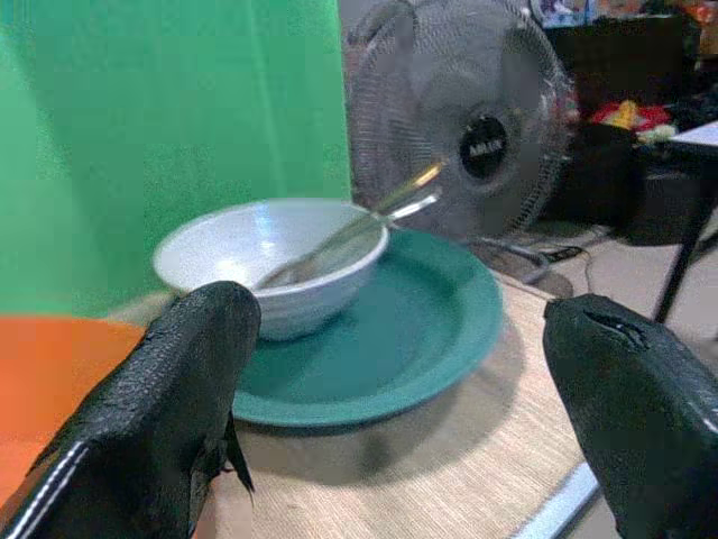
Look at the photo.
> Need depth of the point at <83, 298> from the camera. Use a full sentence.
Along the camera's viewing axis, the point at <83, 298> is 34.1 cm out.
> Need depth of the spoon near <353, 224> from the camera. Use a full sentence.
Along the camera's viewing axis, the spoon near <353, 224> is 32.7 cm out.
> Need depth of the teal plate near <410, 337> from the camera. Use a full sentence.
Along the camera's viewing axis, the teal plate near <410, 337> is 29.4 cm out.
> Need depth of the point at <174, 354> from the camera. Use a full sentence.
Along the camera's viewing axis, the point at <174, 354> is 6.7 cm out.
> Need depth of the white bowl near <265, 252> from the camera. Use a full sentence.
Along the camera's viewing axis, the white bowl near <265, 252> is 33.8 cm out.
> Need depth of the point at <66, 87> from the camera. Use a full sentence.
Along the camera's viewing axis, the point at <66, 87> is 29.3 cm out.
